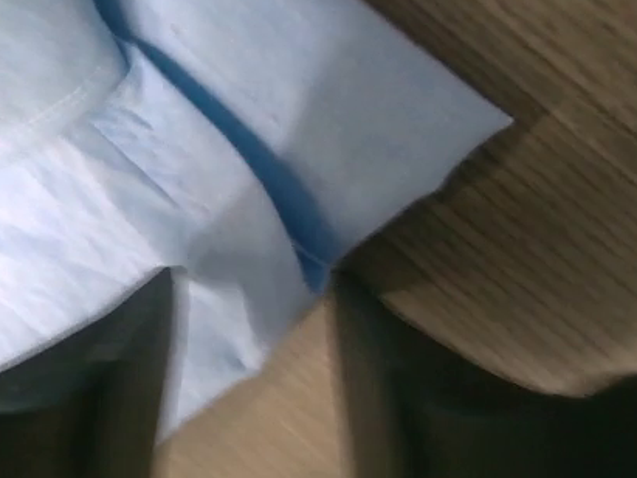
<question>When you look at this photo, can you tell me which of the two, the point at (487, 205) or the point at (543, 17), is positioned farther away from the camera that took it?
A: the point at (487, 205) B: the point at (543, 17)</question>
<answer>A</answer>
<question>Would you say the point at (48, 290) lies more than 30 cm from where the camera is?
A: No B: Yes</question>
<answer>A</answer>
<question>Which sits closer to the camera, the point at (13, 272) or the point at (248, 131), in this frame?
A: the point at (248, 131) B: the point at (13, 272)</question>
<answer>A</answer>
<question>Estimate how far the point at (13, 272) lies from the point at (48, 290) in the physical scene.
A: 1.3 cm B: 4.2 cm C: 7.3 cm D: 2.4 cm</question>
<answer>A</answer>
